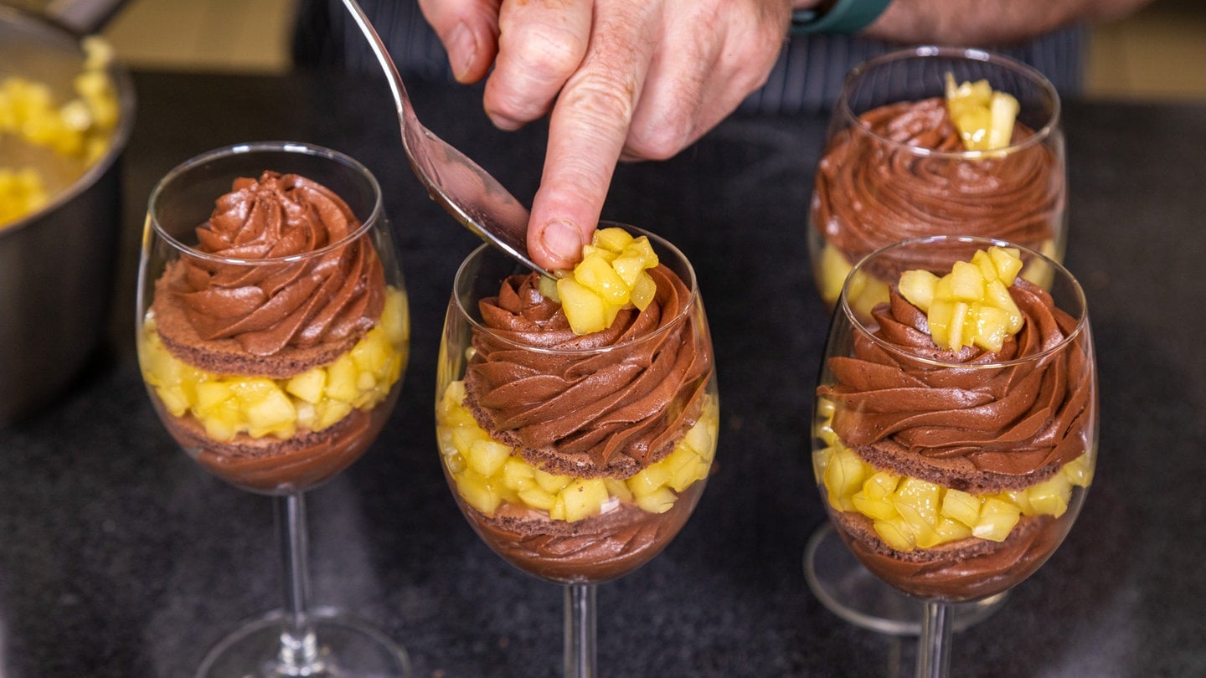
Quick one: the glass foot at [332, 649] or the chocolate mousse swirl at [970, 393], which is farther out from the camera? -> the glass foot
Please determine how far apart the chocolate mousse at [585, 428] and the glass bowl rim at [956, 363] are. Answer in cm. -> 9.8 cm
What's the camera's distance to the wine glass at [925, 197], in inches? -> 24.7 in
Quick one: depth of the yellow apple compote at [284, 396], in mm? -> 547 mm
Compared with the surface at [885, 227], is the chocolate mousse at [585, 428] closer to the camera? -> yes
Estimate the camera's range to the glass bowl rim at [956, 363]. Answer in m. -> 0.495 m
